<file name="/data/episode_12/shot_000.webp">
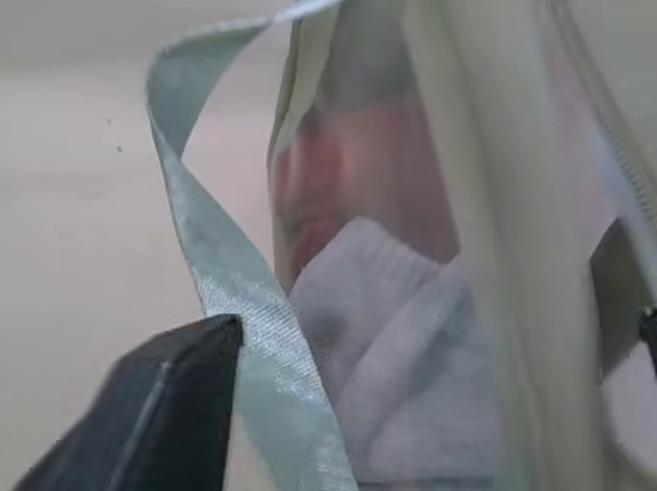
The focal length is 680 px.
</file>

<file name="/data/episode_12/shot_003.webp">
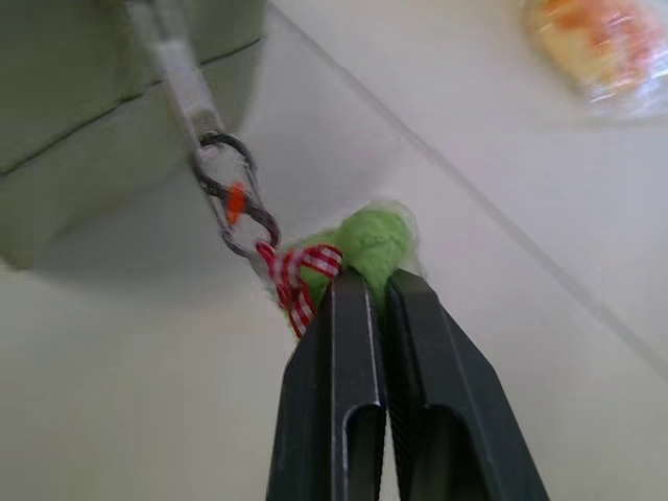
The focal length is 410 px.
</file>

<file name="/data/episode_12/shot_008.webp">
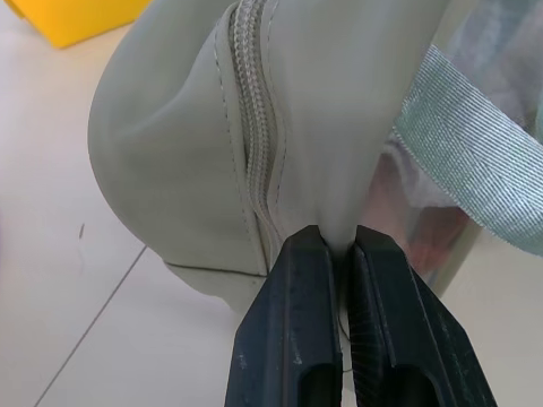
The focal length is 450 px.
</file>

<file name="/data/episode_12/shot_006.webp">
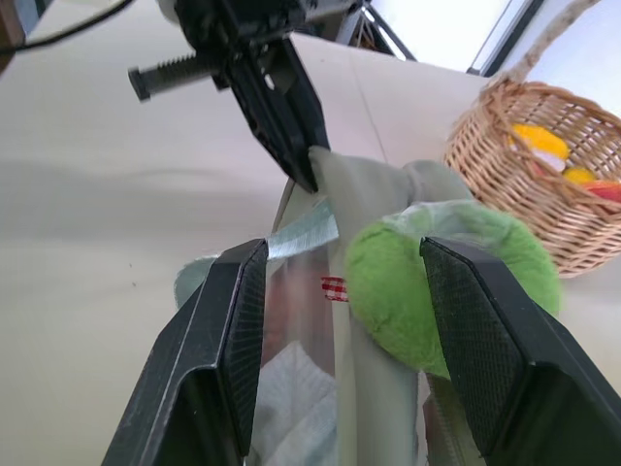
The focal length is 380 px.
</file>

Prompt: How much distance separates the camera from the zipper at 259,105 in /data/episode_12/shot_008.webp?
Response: approx. 9.3 cm

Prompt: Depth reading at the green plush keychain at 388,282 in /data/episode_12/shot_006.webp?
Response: approx. 10.4 cm

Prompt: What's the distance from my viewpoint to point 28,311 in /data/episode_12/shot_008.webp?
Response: approx. 26.5 cm

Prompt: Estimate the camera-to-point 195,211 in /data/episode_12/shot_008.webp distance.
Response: approx. 12.2 cm

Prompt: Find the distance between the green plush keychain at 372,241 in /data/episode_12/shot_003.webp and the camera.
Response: approx. 9.3 cm

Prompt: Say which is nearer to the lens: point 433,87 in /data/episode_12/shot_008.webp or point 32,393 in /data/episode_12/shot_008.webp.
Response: point 433,87 in /data/episode_12/shot_008.webp

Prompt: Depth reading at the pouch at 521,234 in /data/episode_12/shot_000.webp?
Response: approx. 9.8 cm

